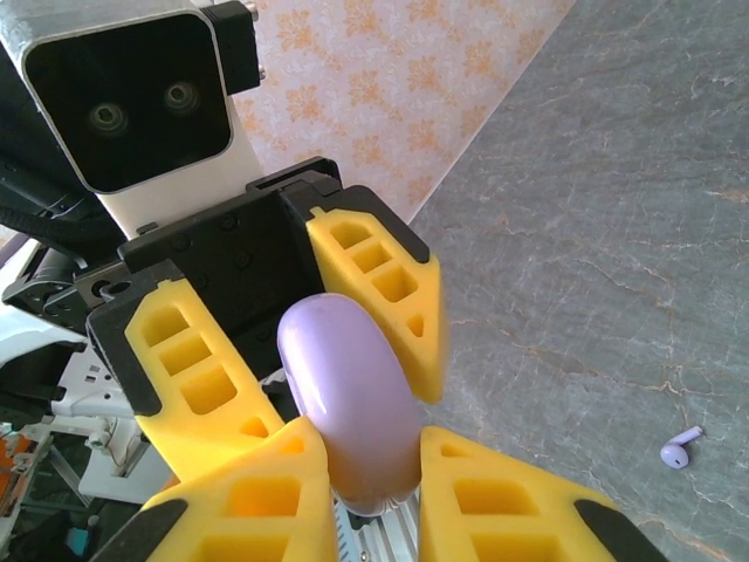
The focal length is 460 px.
From the gripper's perspective, how far above or below its aim is the lilac earbud at [674, 456]? I need it in centimeters. Roughly 17.4 centimeters down.
How much approach distance remains between the fingertips and the lilac earbud at [674, 456]? I need it in centimeters. The lilac earbud at [674, 456] is 15.8 centimeters ahead.
What left-right shift would put the TCP in line with the lilac earbud at [674, 456]? I need it in centimeters. Around 20.3 centimeters right.
